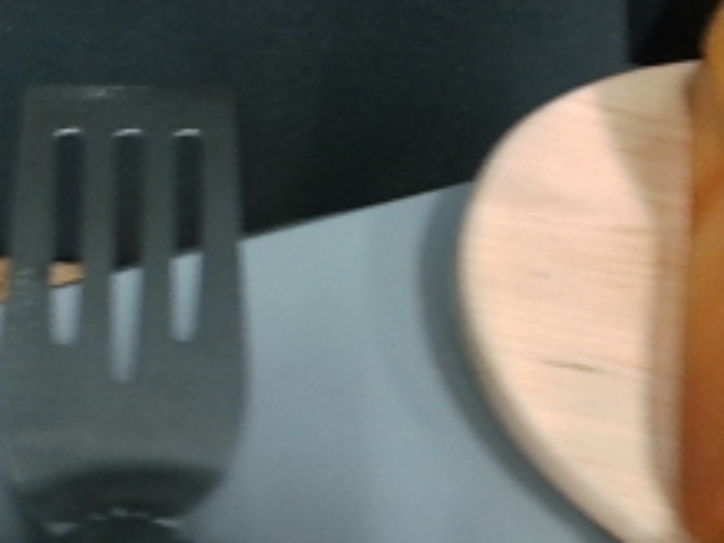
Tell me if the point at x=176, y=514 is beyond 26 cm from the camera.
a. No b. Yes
a
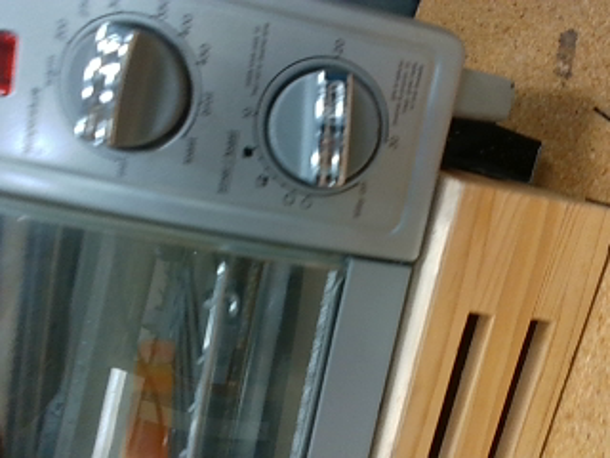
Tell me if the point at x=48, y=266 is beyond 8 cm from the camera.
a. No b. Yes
b
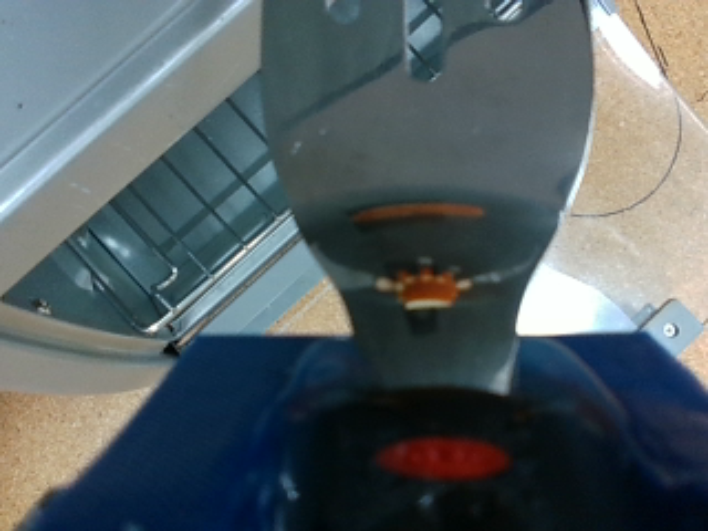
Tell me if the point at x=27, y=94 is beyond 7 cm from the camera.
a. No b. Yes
b
